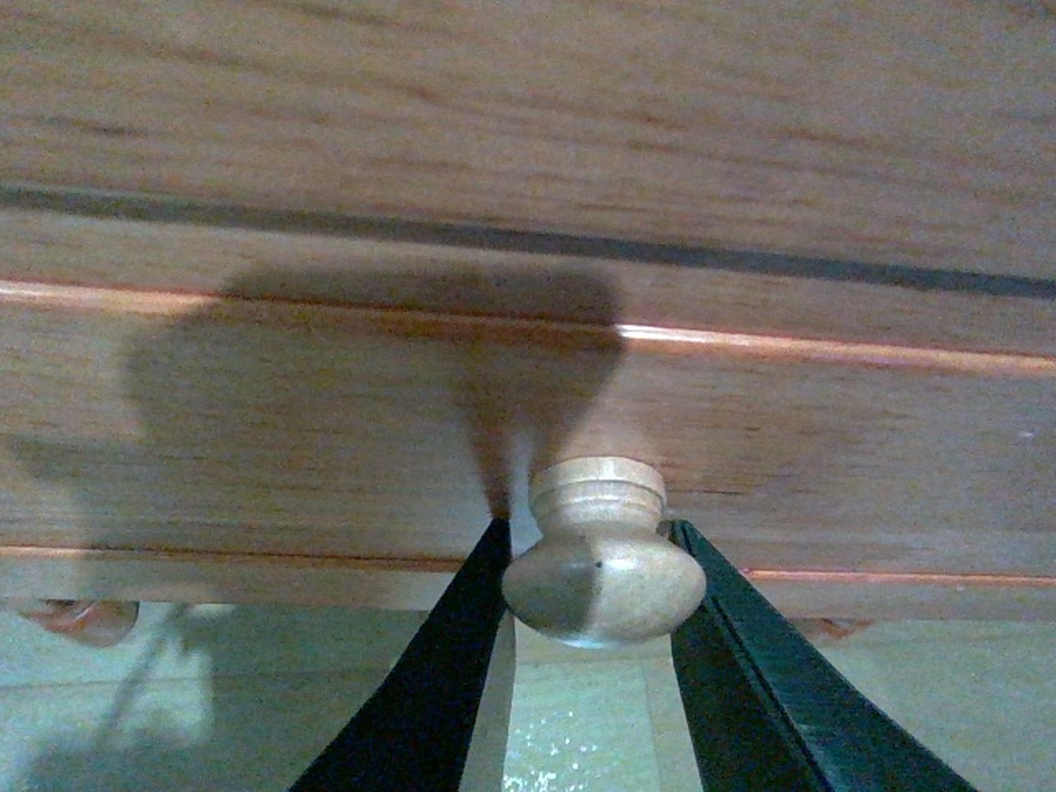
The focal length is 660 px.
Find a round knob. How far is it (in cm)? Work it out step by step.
Position in the image: (606, 578)
Edge pixels: (551, 468), (629, 642)
Apparent size = √((629 − 551)² + (642 − 468)²) = 191 px
Physical size ≈ 2.2 cm
Distance from the camera = focal length × physical size / apparent size = 660 × 2.2 / 191 = 7.6 cm
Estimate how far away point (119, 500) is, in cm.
8.9
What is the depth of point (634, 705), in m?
0.382
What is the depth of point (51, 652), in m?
0.359
